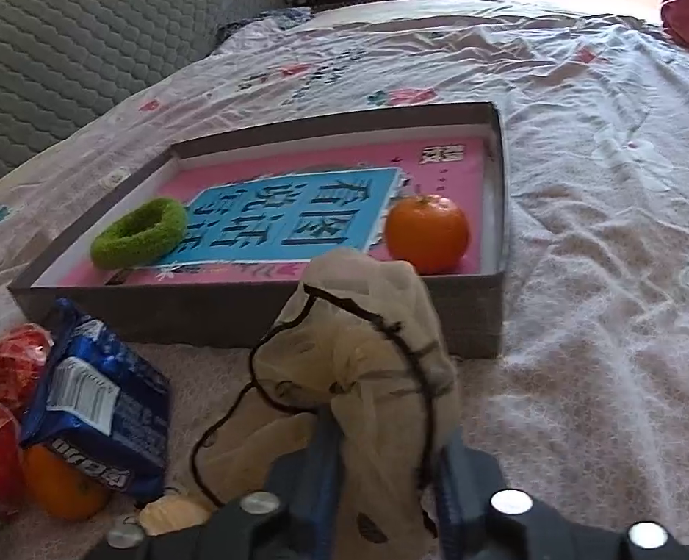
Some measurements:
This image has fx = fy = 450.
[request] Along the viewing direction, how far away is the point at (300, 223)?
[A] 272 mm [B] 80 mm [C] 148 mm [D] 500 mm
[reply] [A]
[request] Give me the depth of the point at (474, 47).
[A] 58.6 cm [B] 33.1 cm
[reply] [A]
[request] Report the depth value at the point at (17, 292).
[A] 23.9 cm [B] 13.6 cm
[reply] [A]
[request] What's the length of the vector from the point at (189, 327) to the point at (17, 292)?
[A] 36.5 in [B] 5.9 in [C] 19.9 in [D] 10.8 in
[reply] [B]
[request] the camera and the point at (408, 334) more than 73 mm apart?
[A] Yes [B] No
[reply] [A]
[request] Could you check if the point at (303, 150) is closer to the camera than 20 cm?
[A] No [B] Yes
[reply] [A]
